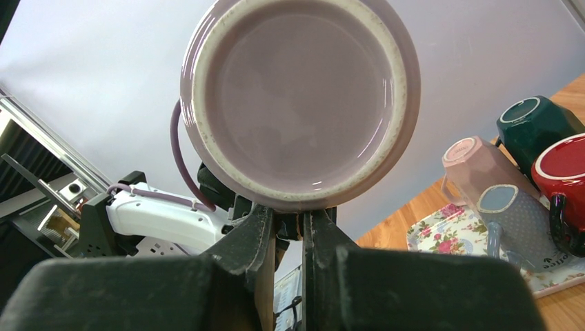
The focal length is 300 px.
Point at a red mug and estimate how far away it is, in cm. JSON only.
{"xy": [559, 165], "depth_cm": 30.4}
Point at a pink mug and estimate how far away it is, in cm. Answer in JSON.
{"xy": [478, 165], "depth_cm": 38.8}
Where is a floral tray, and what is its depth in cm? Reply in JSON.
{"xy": [450, 232], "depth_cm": 47.6}
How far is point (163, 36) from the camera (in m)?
0.649
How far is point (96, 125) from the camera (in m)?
0.755
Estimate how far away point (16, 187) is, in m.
3.856
